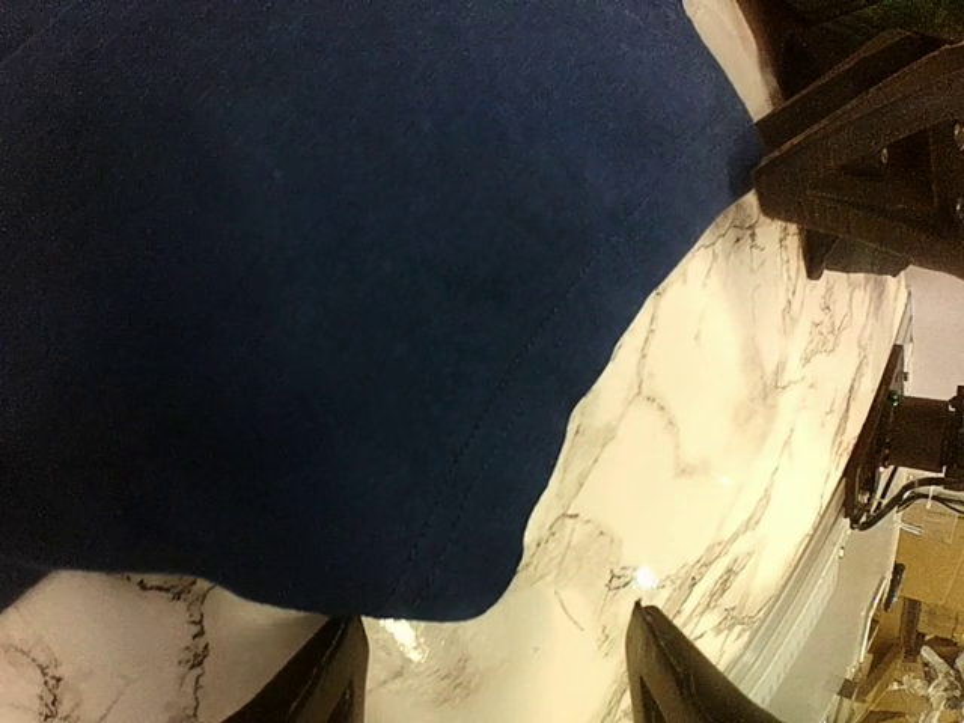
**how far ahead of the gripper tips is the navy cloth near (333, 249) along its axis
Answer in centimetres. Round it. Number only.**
2

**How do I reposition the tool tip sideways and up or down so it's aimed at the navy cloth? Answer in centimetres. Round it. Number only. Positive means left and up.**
[+3, +7]

